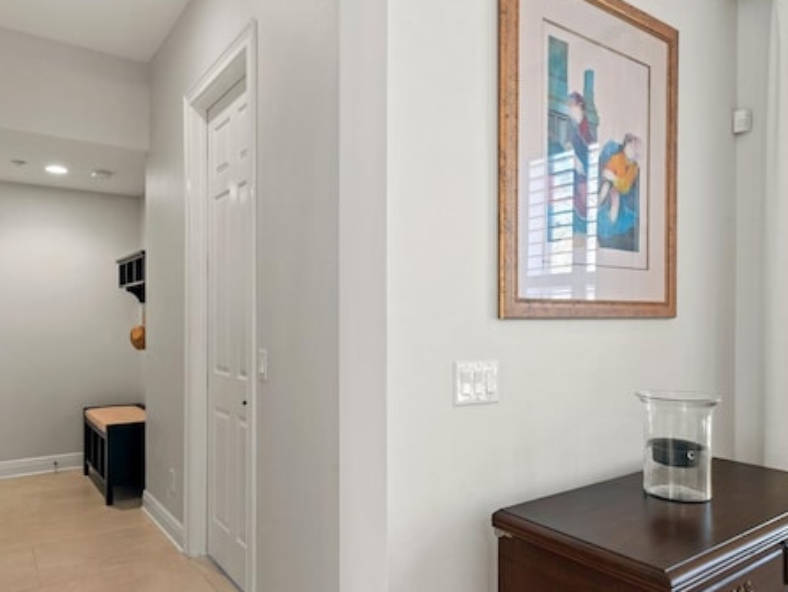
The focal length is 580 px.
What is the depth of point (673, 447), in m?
1.591
